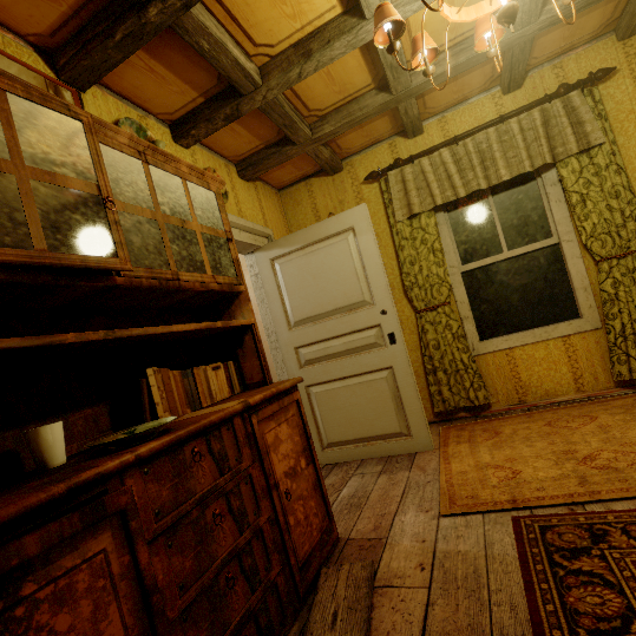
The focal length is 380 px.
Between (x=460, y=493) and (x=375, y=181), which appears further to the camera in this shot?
(x=375, y=181)

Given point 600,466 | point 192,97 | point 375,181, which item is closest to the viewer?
point 600,466

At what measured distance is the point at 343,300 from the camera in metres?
3.27

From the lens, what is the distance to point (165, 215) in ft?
5.75

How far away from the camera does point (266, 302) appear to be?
3576 mm

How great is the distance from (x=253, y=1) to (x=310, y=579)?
292 centimetres

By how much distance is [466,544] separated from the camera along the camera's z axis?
1.77m

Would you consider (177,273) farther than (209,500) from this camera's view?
Yes

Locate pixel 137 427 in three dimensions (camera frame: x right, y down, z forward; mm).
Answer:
(-686, 417, 1389)

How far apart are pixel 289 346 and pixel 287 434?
1597mm

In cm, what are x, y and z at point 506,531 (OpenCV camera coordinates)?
(91, 103, 179)

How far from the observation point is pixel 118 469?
999mm

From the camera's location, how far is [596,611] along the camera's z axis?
1.23 meters

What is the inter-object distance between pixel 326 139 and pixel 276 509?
298 cm

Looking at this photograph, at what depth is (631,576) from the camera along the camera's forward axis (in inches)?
52.8

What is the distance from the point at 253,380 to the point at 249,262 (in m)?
1.69

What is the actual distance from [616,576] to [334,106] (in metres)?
3.35

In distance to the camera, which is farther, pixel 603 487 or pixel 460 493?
pixel 460 493

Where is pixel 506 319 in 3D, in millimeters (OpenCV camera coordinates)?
(1805, 18, 3686)

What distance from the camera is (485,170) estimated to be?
11.5 feet

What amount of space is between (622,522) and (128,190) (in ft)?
8.38

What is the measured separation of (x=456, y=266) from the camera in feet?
12.3

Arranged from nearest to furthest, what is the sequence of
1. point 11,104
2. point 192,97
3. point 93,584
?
point 93,584, point 11,104, point 192,97
